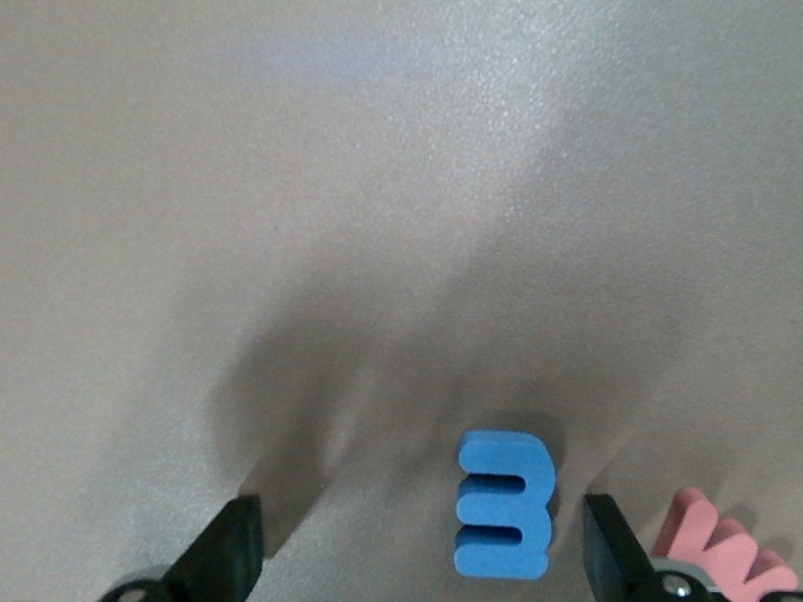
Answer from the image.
(1) closer to the fingers: the small blue letter near (506,505) or the pink letter near (726,550)
Solution: When the small blue letter near (506,505) and the pink letter near (726,550) are compared by distance to the fingertips, the closer is the small blue letter.
